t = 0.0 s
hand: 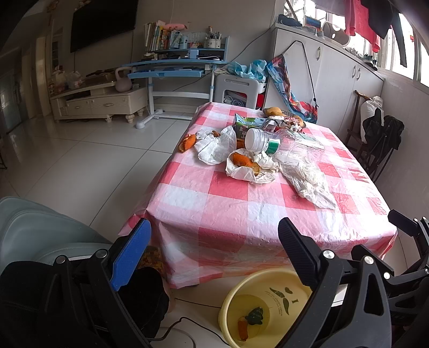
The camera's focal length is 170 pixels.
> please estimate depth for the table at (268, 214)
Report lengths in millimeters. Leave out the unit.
207
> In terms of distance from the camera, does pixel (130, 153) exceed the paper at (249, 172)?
Yes
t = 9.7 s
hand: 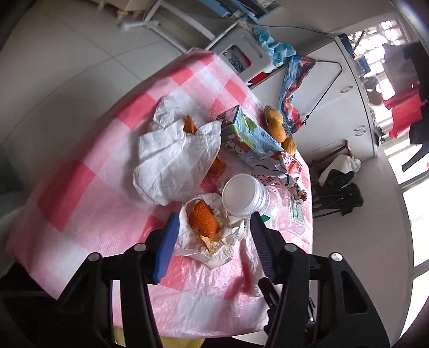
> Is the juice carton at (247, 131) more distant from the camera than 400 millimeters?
No
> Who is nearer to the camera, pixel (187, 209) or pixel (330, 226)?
pixel (187, 209)
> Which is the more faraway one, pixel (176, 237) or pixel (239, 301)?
pixel (239, 301)
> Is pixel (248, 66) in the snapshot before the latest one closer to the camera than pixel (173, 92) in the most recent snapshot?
No
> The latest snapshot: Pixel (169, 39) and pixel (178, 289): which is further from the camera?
pixel (169, 39)
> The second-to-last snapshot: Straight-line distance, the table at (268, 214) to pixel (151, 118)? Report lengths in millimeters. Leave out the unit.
1561
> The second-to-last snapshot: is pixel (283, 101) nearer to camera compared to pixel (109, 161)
No
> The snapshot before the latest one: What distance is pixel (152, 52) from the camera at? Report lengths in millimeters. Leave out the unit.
1105
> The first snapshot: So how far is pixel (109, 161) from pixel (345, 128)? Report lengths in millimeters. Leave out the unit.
2008
